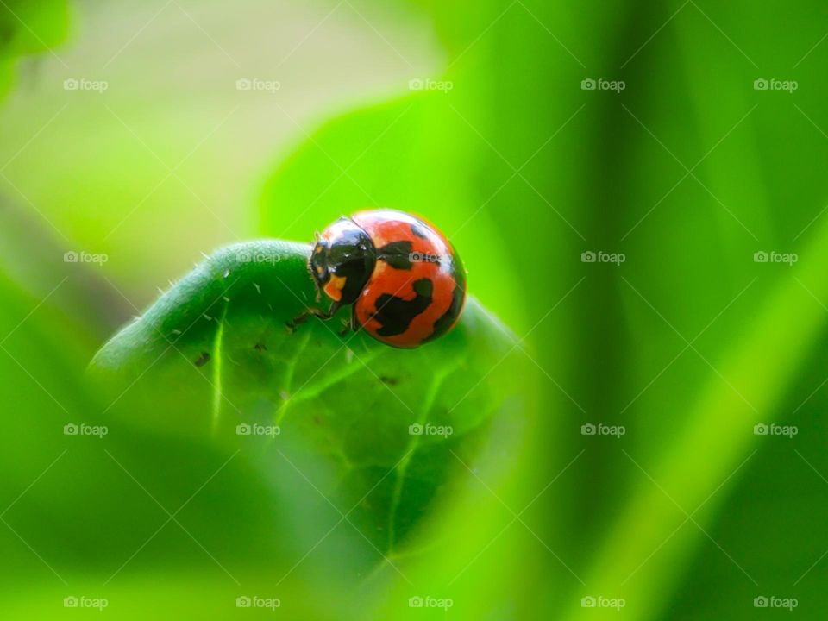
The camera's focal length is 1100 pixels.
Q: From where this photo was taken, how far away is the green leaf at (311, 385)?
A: It's roughly 3.8 cm from the lens.
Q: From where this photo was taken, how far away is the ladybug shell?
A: It's roughly 3.6 cm from the lens.
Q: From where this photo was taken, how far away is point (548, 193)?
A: It's roughly 3.8 cm from the lens.
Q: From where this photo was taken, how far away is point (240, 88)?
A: It's roughly 3.9 cm from the lens.
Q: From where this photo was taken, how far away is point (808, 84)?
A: It's roughly 4.0 cm from the lens.
